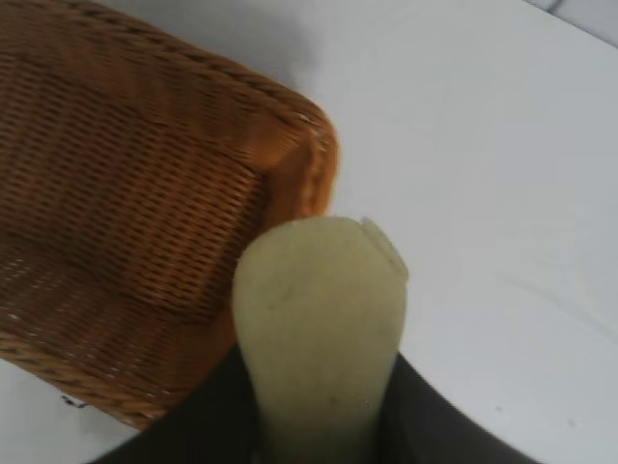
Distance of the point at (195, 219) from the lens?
That's 32.2 centimetres.
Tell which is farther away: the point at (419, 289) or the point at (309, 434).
Farther: the point at (419, 289)
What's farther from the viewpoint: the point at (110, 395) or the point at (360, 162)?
The point at (360, 162), I'd say.
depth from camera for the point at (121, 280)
The point at (121, 280) sits about 31.9 centimetres away.
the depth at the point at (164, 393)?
The depth is 25.7 centimetres.
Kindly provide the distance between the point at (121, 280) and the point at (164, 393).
Looks like 9.3 centimetres.
